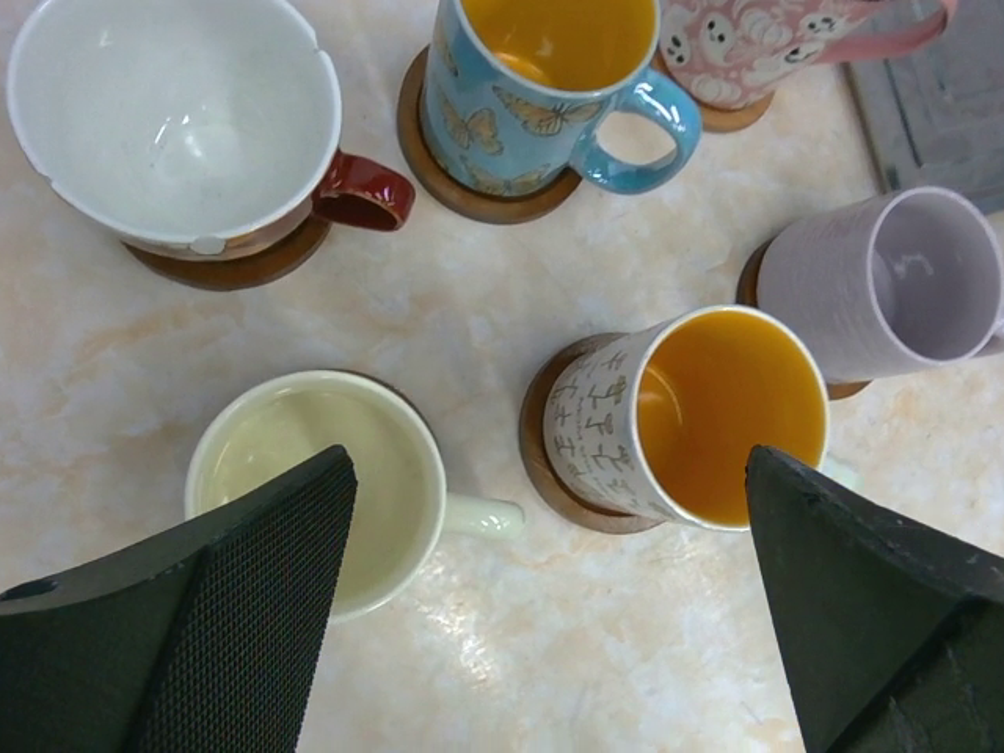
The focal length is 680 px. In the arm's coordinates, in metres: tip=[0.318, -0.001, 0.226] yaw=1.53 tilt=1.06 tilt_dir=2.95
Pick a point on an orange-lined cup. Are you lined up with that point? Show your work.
Orange-lined cup: at (698, 416)
Spot straight below the gripper: (444, 479)
Error right in the picture ≈ 0.126 m
Error up in the picture ≈ 0.033 m
Picture right, in the arm's axes = (cos(yaw), sin(yaw)) = (cos(1.53), sin(1.53)) = (0.041, 0.999)
Picture up, in the arm's axes = (-sin(yaw), cos(yaw)) = (-0.999, 0.041)
Move = error right × picture right + error up × picture up = 0.126 × (0.041, 0.999) + 0.033 × (-0.999, 0.041) = (-0.028, 0.127) m
Target = tip + move = (0.318, -0.001) + (-0.028, 0.127) = (0.290, 0.126) m
Distance to move = √((-0.028)² + 0.127²) = 0.130 m
Lined up (within 0.02 m)? 0.130 ≥ 0.02, so no
